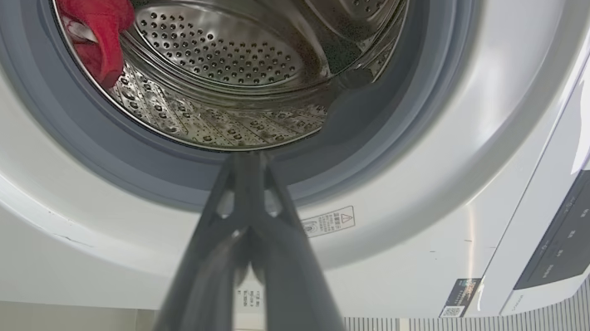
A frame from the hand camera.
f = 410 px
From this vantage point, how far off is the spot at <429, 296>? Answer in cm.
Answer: Around 44.0 centimetres.
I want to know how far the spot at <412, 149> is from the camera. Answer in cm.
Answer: The camera is 35.1 centimetres from the spot at <412, 149>.
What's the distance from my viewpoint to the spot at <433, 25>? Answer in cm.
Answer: Somewhere near 28.7 centimetres.
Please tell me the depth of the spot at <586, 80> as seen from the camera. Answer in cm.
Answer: 30.4 centimetres.
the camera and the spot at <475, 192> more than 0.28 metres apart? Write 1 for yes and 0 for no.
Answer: 1
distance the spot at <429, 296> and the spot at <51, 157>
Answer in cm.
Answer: It's about 39.2 centimetres.
